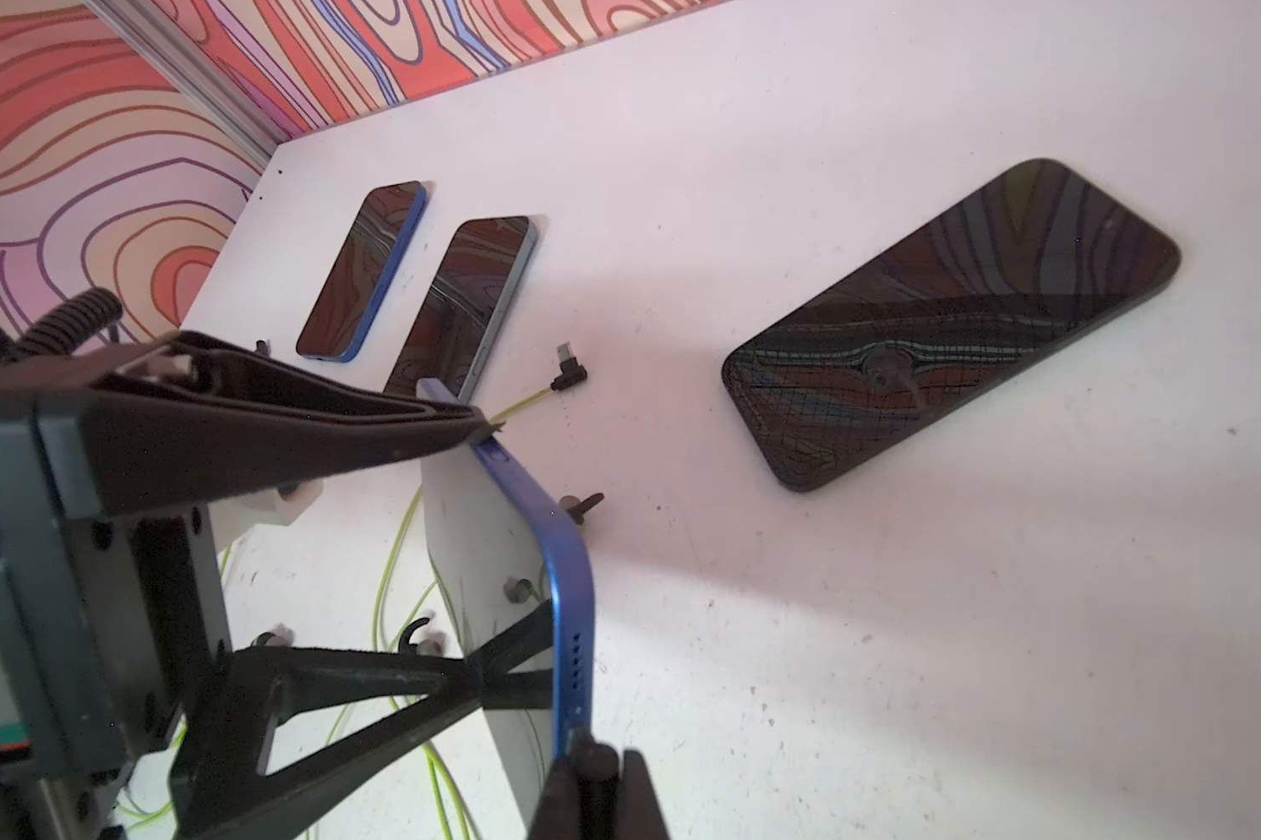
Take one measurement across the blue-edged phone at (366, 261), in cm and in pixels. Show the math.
Real size ≈ 14.8 cm
Endpoints: (322, 359), (403, 183)
Size in pixels = √((403 − 322)² + (359 − 183)²) = 194 px
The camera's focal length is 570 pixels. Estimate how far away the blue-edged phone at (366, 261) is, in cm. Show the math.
Depth = focal length × real size ÷ size in pixels = 570 × 14.8 ÷ 194 = 43.5 cm
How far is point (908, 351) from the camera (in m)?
0.226
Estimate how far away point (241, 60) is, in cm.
60.9
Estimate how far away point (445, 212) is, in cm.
43.4
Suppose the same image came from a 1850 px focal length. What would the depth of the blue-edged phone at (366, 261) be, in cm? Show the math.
Depth = focal length × real size ÷ size in pixels = 1850 × 14.8 ÷ 194 = 141.1 cm
